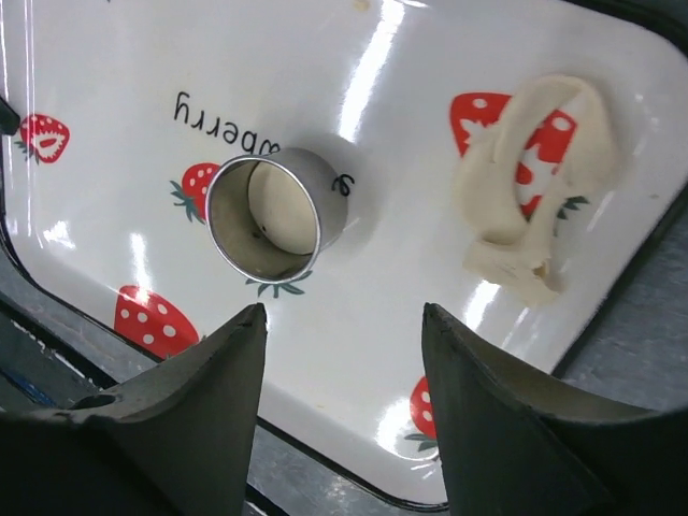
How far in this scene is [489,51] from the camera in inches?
7.17

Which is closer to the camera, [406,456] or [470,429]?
[470,429]

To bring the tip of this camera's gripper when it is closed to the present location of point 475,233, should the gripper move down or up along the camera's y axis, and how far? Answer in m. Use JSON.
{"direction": "up", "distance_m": 0.029}

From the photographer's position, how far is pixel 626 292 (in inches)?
7.75

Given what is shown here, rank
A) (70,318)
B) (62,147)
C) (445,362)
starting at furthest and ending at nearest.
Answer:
1. (70,318)
2. (62,147)
3. (445,362)

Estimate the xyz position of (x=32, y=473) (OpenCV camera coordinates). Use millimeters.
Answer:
(-30, 21, 44)

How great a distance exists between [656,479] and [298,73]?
0.209 metres

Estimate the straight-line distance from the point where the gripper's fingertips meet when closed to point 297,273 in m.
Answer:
0.074

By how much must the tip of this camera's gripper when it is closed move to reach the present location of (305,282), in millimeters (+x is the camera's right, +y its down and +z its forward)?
(-21, -5, 105)

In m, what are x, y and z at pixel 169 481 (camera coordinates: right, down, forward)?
(-0.026, 0.033, 0.068)

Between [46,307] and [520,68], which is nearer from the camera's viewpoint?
[520,68]

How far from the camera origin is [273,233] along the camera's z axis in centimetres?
24.8

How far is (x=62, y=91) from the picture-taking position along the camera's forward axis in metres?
0.272

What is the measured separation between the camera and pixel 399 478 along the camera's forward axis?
0.910 feet

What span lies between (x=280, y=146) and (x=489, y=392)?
182 mm

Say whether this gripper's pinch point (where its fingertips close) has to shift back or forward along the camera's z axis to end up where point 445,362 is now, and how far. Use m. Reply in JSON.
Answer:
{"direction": "back", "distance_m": 0.039}

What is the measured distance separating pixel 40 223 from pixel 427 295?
271 millimetres

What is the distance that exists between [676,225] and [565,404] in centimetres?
15.3

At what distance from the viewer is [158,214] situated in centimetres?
27.8

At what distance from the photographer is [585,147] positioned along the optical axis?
0.180 metres

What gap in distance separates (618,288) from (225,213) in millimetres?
183

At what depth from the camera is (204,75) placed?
234 millimetres

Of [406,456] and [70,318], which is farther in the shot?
[70,318]

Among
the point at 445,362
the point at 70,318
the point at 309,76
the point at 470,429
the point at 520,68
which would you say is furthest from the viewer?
the point at 70,318

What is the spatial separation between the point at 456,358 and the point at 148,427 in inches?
2.50

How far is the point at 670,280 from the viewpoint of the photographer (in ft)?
0.620

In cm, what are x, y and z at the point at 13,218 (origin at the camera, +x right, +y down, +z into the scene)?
(-23.0, -2.7, 32.3)
